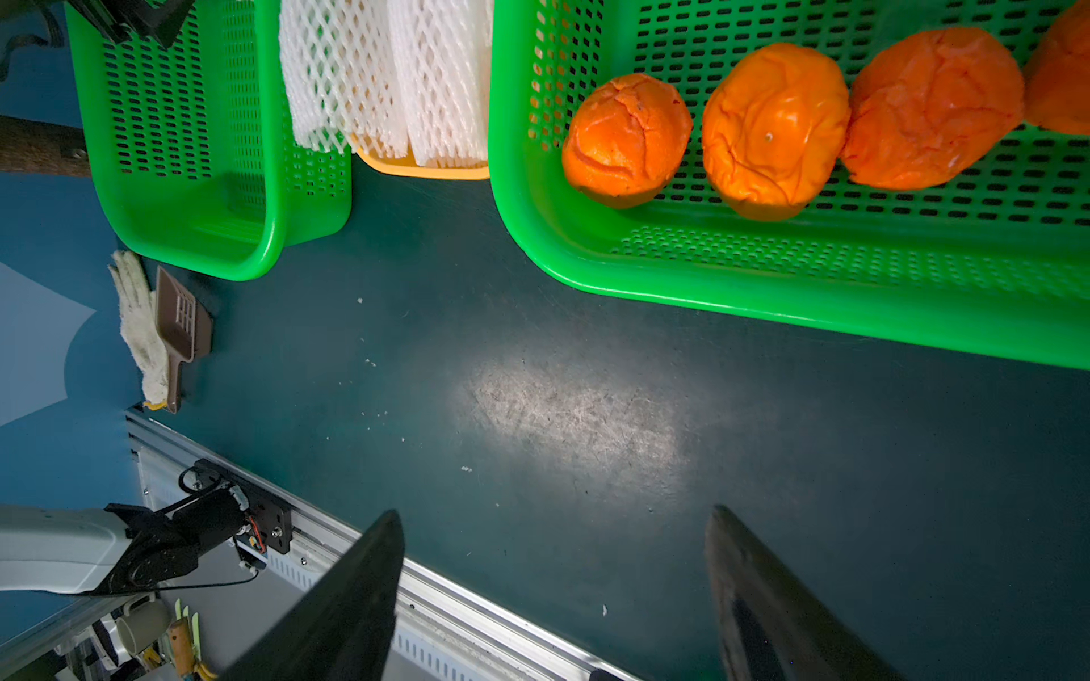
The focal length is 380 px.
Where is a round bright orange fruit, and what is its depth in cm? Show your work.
Location: (774, 121)
Edge pixels: (707, 103), (836, 157)
Size in pixels = sqrt((836 - 707)**2 + (157 - 103)**2) = 140 px
Real size ~ 6.4 cm
Depth = focal length * real size / size in pixels = 380 * 6.4 / 140 = 17.4 cm
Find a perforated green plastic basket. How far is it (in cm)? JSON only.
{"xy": [955, 265], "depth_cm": 18.0}
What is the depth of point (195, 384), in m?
0.555
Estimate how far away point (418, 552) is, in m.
0.419
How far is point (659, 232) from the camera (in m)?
0.237
